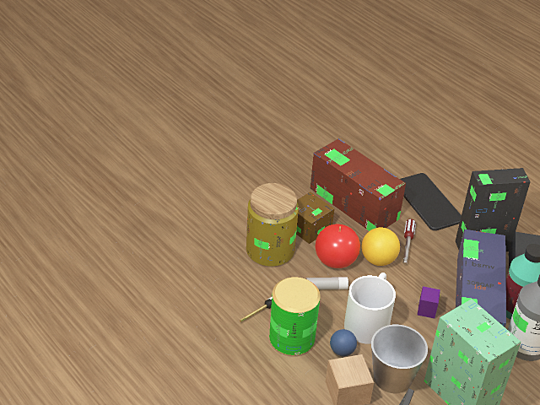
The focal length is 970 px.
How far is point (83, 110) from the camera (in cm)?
198.7
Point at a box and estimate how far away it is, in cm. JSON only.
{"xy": [483, 272], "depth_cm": 159.8}
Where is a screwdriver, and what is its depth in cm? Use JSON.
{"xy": [408, 237], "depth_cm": 173.2}
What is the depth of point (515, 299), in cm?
158.2
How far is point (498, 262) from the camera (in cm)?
161.7
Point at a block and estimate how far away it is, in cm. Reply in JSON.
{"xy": [429, 302], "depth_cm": 158.5}
